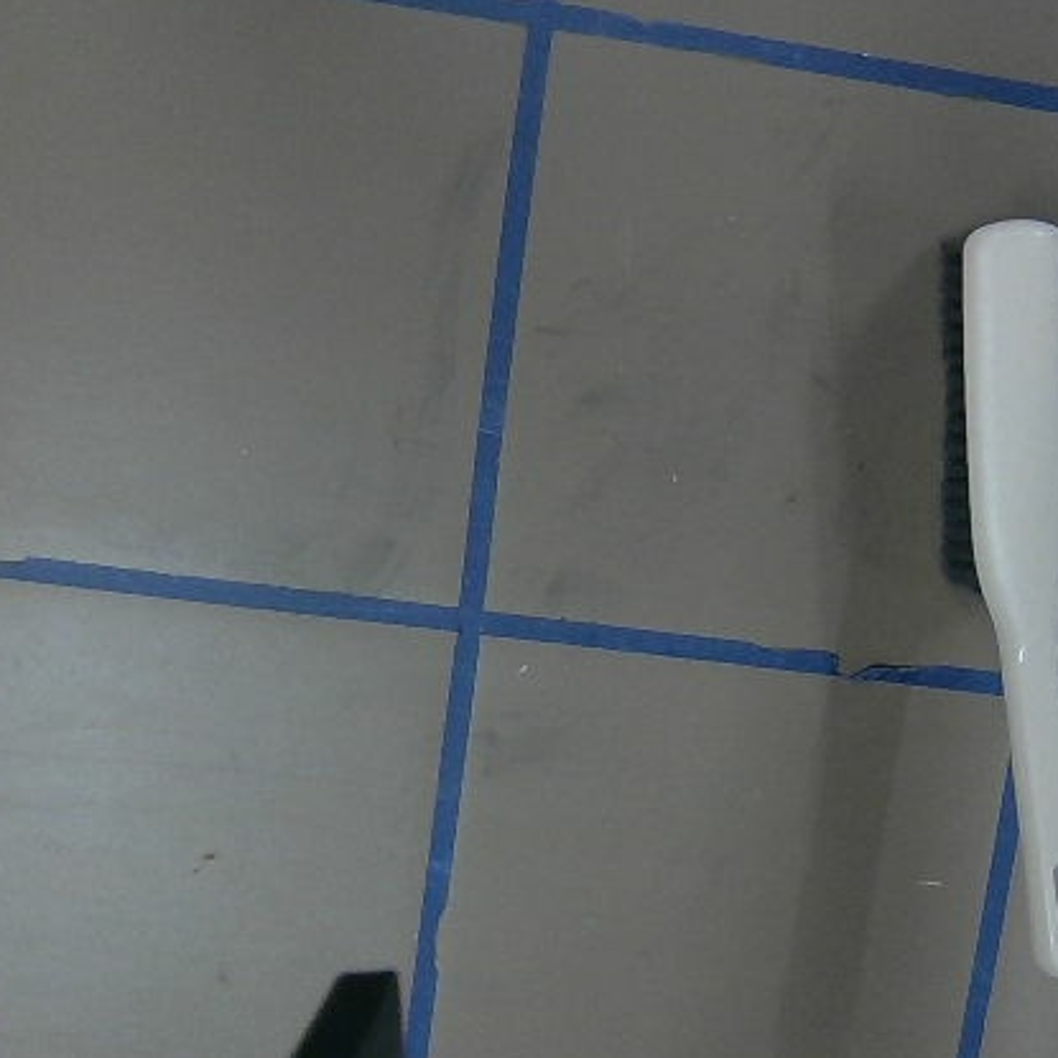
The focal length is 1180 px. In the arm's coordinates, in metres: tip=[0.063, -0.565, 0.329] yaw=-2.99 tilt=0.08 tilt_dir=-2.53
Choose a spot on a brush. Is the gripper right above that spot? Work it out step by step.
Brush: at (1005, 493)
Spot straight below the gripper: (640, 661)
Error right in the picture ≈ 0.135 m
Error up in the picture ≈ 0.066 m
Picture right, in the arm's axes = (cos(yaw), sin(yaw)) = (cos(-2.99), sin(-2.99)) = (-0.989, -0.151)
Picture up, in the arm's axes = (-sin(yaw), cos(yaw)) = (0.151, -0.989)
Move = error right · picture right + error up · picture up = 0.135 · (-0.989, -0.151) + 0.066 · (0.151, -0.989) = (-0.124, -0.086) m
Goal = tip + move = (0.063, -0.565) + (-0.124, -0.086) = (-0.061, -0.651) m
Length of the move = √((-0.124)² + (-0.086)²) = 0.151 m
Lined up (within 0.02 m)? 0.151 ≥ 0.02, so no
